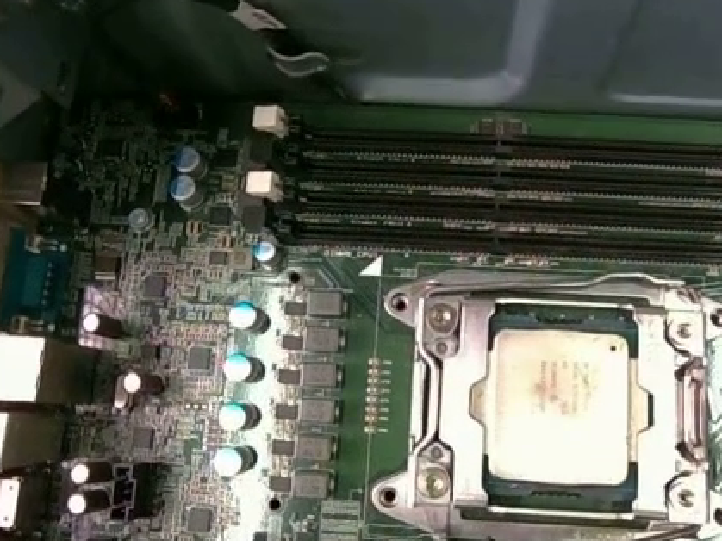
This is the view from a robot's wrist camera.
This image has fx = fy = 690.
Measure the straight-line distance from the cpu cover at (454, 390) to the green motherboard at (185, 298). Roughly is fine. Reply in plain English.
Straight-line distance, the cpu cover at (454, 390) to the green motherboard at (185, 298): 3 inches.
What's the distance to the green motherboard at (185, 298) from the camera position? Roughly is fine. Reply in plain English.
From the viewpoint of this photo, the green motherboard at (185, 298) is 8 inches away.
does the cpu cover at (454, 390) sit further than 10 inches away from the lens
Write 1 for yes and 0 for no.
0
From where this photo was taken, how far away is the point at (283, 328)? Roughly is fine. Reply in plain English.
From the viewpoint of this photo, the point at (283, 328) is 8 inches away.
